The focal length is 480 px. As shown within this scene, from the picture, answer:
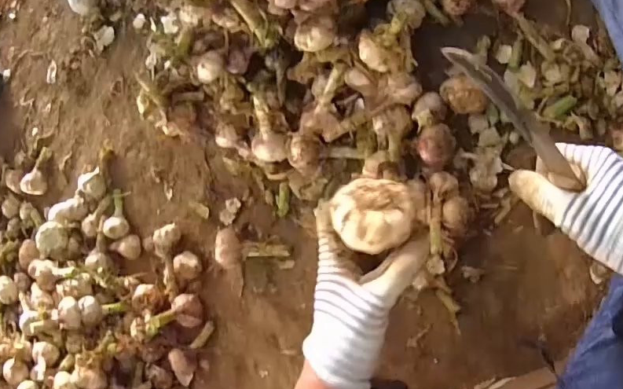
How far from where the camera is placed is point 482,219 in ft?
2.025

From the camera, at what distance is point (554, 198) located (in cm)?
29.0

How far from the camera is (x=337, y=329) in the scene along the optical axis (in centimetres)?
32.5

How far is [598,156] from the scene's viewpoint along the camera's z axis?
0.939 feet

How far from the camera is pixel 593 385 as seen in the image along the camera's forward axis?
1.130 ft

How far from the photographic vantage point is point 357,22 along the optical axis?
0.663 meters

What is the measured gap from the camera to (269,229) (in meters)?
0.738

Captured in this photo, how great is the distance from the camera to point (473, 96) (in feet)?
1.932
